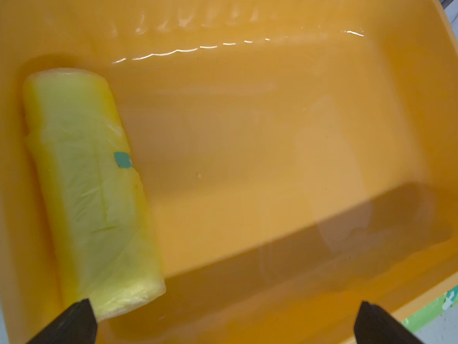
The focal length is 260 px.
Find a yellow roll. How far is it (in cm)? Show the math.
Pixel: (89, 178)
Edge pixels: (62, 69), (120, 314)
Size in the image = sqrt((120 - 62)**2 + (314 - 69)**2) = 252 px
Actual size ~ 13.8 cm
Distance = focal length * actual size / size in the image = 260 * 13.8 / 252 = 14.2 cm
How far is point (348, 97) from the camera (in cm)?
27.2
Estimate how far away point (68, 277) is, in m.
0.14
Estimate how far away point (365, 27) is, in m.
0.28
